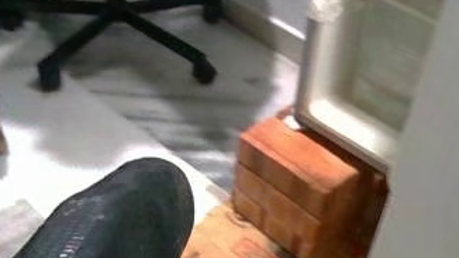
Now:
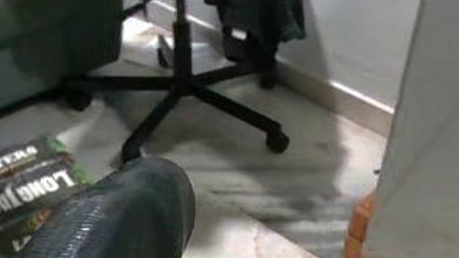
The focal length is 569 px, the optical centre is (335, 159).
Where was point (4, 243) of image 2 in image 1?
out of view
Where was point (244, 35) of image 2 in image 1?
out of view
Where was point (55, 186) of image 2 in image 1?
out of view
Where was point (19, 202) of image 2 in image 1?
out of view
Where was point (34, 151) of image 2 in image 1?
out of view
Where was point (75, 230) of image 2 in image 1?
on the gripper
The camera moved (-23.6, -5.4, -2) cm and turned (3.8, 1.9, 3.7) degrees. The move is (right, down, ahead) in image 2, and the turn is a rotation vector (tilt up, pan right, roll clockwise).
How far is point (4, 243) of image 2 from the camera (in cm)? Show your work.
In image 1: out of view, so can't triangulate
Depth by eye: about 95.2 cm
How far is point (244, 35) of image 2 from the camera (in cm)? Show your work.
In image 1: out of view, so can't triangulate
Depth by eye: about 106.0 cm
